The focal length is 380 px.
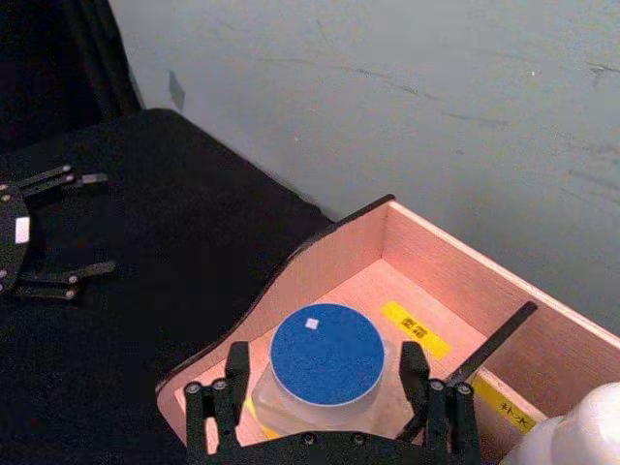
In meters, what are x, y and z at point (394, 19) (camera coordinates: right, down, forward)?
(0.064, -0.157, 0.279)

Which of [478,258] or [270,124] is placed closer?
[478,258]

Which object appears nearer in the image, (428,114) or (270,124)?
(428,114)

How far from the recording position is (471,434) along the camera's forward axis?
0.118 metres

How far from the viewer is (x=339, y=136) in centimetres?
39.2

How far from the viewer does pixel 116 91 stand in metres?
0.798

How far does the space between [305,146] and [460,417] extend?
0.367 m

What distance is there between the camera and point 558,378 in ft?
0.680

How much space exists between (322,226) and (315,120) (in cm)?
12.2

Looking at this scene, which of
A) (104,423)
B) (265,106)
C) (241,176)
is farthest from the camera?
(241,176)

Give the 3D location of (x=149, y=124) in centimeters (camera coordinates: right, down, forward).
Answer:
(-28.3, -19.4, 68.1)

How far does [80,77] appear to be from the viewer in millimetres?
755

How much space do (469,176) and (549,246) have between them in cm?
7.6

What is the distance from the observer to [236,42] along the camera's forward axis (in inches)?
17.88

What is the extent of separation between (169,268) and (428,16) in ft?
1.105

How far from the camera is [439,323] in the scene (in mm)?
250

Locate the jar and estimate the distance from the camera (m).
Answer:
(325, 354), 0.170 m

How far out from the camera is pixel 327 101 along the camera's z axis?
1.249 ft
